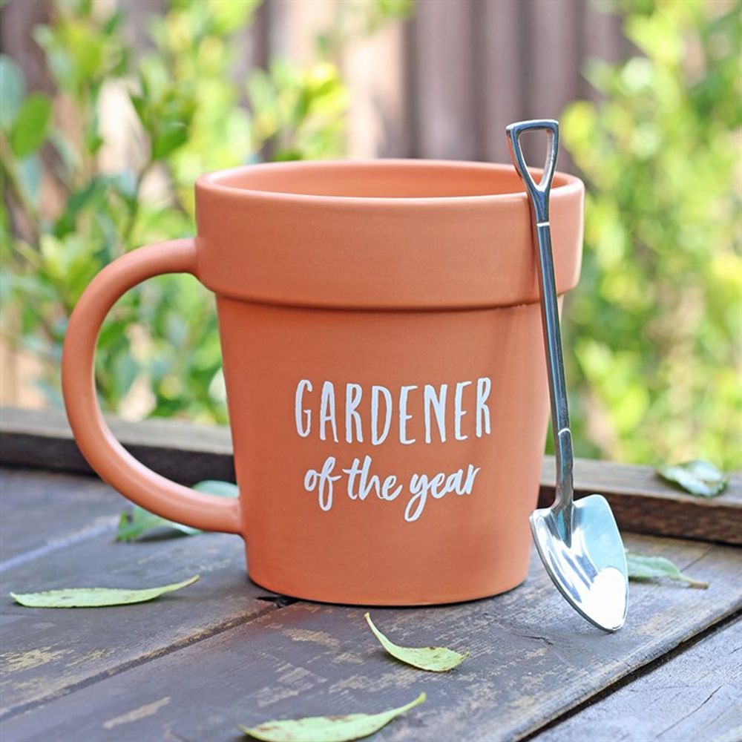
(1) What would a ruler say the spoon handle grip at column 547, row 294 is, lengthwise?
Solution: roughly 92 mm
(2) Please compute the straight-line distance between the flower pot shaped mug at column 359, row 372 and the metal spoon at column 587, row 519.
Solution: roughly 72 mm
(3) Is the breadth of the flower pot shaped mug at column 359, row 372 smaller than 86 mm?
Solution: no
(4) How long is the metal spoon at column 587, row 519 in reality?
Solution: roughly 124 mm
